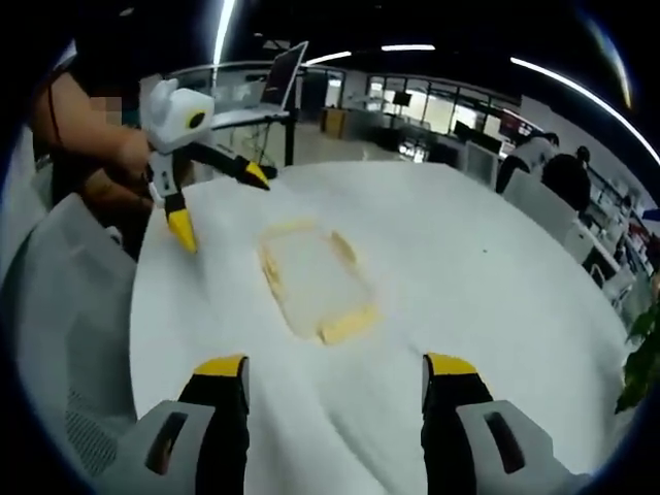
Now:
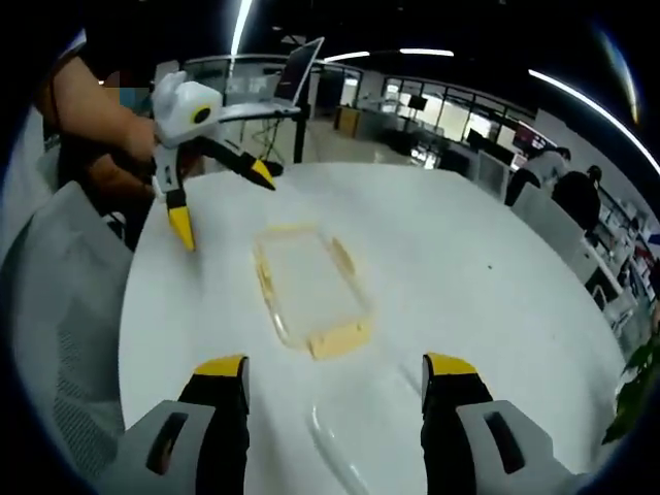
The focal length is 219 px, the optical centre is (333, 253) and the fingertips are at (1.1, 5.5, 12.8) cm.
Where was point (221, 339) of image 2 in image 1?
[230, 335]
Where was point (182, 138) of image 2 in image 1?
[176, 144]
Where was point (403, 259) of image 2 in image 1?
[401, 247]
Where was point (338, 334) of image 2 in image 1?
[346, 320]
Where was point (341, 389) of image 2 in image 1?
[352, 370]
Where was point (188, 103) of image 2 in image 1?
[182, 109]
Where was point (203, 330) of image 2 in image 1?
[211, 328]
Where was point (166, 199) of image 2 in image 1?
[165, 204]
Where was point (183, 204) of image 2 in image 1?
[182, 207]
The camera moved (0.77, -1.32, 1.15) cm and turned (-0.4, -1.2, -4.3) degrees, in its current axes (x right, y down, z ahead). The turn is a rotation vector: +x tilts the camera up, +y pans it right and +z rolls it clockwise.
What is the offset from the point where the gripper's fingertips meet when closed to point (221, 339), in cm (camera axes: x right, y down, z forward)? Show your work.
Same point in image 1: (230, 335)
Lens distortion: too large to triangulate
Depth ≈ 18.8 cm
Right of the camera ≈ -11.4 cm
Down from the camera ≈ 8.7 cm
From the fingertips = (right, down, depth) - fingertips = (-11.4, 8.7, 18.8) - (1.1, 5.5, 12.8) = (-12.5, 3.2, 6.0) cm
If I closed now, would that point be between the fingertips? no
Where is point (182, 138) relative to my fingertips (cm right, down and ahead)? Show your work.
Same point in image 1: (176, 144)
Lens distortion: too large to triangulate
Depth ≈ 17.9 cm
Right of the camera ≈ -17.3 cm
Down from the camera ≈ -13.2 cm
From the fingertips = (right, down, depth) - fingertips = (-17.3, -13.2, 17.9) - (1.1, 5.5, 12.8) = (-18.4, -18.7, 5.1) cm
If I closed now, would that point be between the fingertips? no
